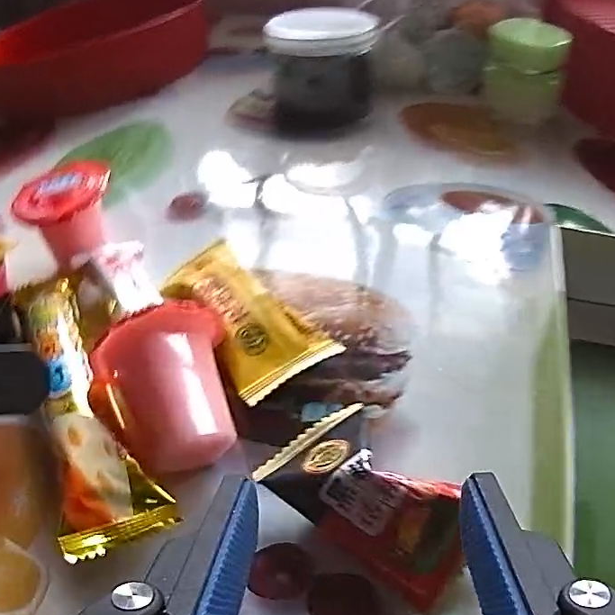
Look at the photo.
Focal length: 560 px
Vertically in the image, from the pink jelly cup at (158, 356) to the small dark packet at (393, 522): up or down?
Down
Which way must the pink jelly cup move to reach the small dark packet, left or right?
Right
